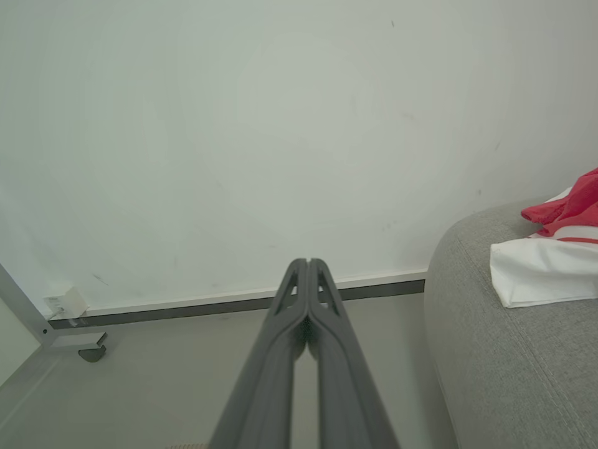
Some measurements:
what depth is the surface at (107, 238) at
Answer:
0.811 metres
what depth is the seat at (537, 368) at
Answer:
0.214 metres
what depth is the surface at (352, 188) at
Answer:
0.661 metres
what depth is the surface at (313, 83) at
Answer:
0.583 metres
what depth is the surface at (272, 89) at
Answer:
0.598 metres
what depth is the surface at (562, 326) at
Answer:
0.221 metres
